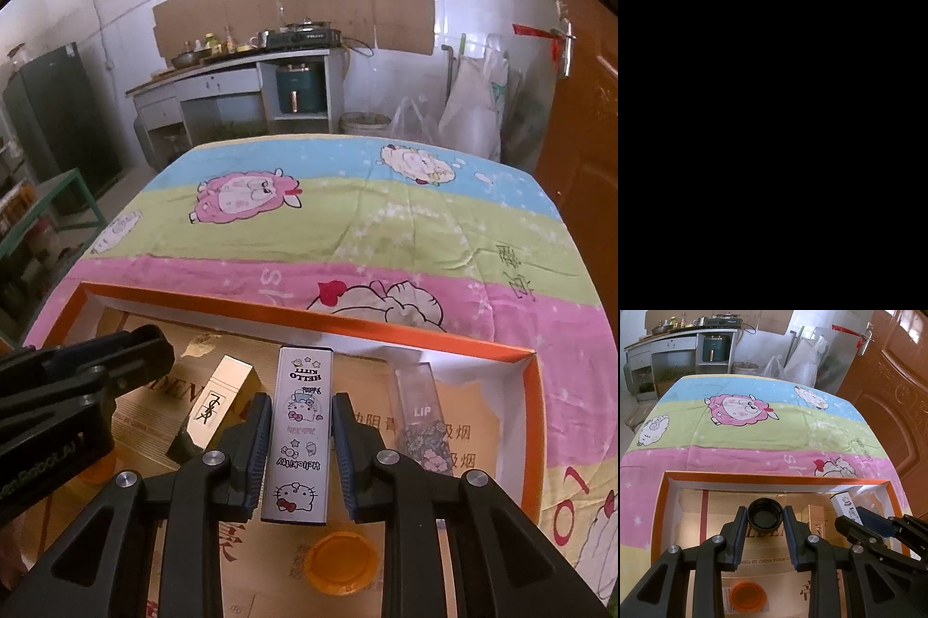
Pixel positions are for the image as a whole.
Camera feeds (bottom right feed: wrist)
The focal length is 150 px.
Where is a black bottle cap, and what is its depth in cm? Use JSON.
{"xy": [765, 516], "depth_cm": 12.5}
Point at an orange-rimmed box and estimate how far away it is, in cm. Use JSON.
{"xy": [777, 477], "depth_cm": 13.9}
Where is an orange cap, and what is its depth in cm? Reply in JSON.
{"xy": [747, 597], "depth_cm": 9.1}
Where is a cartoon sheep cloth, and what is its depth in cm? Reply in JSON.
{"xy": [743, 438], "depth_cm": 20.1}
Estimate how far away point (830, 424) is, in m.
0.279
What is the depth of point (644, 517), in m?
0.112
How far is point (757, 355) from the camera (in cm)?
132.7
